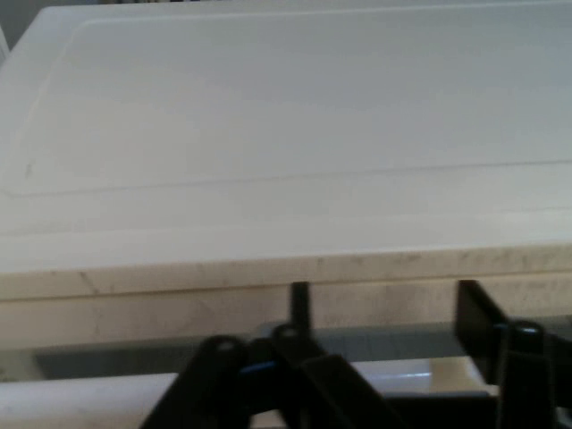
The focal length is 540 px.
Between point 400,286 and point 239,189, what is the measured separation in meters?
0.09

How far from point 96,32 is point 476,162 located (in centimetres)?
30.3

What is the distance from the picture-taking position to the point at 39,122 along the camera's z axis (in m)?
0.32

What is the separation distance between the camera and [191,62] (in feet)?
1.24

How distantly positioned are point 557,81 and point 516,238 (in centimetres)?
16.0

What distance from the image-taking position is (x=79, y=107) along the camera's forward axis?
0.33 metres

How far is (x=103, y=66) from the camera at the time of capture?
1.229 feet

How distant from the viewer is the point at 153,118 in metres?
0.32

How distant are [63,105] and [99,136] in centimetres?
4.8

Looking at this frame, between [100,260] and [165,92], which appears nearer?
[100,260]

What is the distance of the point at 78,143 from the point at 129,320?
113 millimetres

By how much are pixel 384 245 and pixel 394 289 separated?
2.3cm

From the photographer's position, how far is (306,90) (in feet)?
1.13

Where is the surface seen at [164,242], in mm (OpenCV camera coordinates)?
(-54, 13, 240)

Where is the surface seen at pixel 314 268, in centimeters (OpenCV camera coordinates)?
(1.2, 2.4, 23.4)

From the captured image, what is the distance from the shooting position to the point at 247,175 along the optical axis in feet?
0.91

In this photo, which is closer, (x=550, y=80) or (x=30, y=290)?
(x=30, y=290)

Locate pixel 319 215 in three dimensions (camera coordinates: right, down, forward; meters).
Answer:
(0.015, 0.001, 0.251)

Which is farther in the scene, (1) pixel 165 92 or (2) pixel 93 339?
(1) pixel 165 92

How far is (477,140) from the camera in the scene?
29.6 centimetres

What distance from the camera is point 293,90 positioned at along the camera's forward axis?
344 mm
